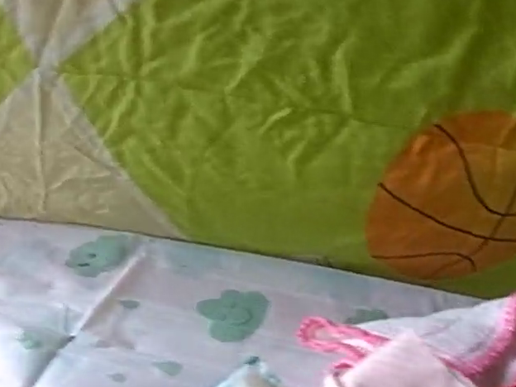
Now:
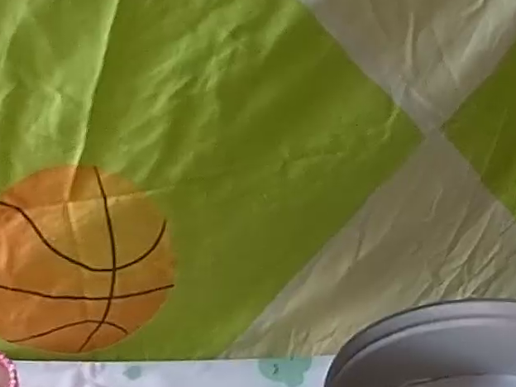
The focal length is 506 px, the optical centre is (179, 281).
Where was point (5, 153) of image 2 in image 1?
[461, 84]
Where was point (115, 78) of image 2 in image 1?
out of view
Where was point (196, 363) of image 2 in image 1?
out of view
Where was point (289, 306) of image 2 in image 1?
out of view
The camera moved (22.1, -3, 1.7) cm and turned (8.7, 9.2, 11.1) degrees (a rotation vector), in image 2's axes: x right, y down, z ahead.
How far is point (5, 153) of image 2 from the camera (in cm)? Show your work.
In image 1: (461, 84)
Lens distortion: too large to triangulate
Depth: about 29.8 cm
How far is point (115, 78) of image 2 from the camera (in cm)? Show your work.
In image 1: out of view, so can't triangulate
Depth: about 28.2 cm
